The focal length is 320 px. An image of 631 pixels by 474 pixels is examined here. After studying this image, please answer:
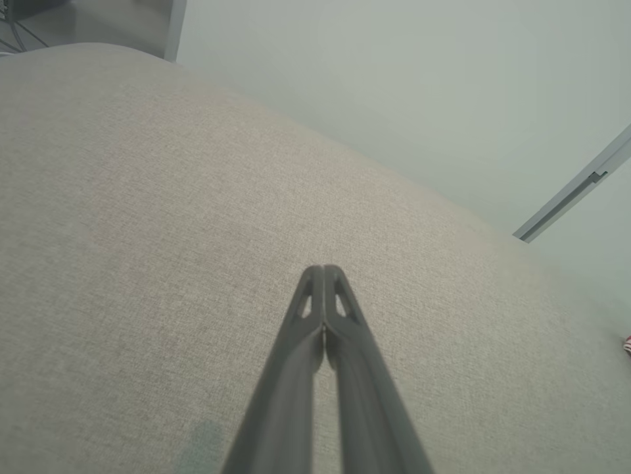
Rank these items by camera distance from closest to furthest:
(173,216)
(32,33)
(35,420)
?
(35,420)
(173,216)
(32,33)

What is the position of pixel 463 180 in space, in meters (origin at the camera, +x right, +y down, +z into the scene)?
(0.371, -0.141, 0.801)

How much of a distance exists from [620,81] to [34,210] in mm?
957

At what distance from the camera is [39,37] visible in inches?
47.31

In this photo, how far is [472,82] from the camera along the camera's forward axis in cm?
67.4

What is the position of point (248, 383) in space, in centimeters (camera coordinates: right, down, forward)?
(-3.9, 8.4, 18.3)

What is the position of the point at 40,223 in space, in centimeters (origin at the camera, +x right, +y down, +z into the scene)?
(-16.7, -0.8, 19.9)

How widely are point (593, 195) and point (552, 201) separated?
95 millimetres

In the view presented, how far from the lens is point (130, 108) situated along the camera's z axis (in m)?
0.32

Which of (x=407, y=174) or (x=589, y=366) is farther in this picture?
(x=407, y=174)

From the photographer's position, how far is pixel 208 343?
0.19 meters

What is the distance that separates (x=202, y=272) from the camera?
217 millimetres

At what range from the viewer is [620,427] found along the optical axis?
0.913 feet

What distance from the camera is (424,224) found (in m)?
0.39

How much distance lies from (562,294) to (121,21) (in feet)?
6.79

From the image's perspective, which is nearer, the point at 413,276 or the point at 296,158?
the point at 413,276

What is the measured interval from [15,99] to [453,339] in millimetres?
415

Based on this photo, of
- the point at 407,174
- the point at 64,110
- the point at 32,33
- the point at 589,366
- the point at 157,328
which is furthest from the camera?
the point at 32,33

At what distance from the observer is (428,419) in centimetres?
21.1

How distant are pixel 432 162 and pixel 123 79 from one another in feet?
2.15

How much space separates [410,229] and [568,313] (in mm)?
239

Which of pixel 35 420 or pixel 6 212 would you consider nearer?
pixel 35 420

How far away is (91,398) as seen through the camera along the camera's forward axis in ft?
0.50
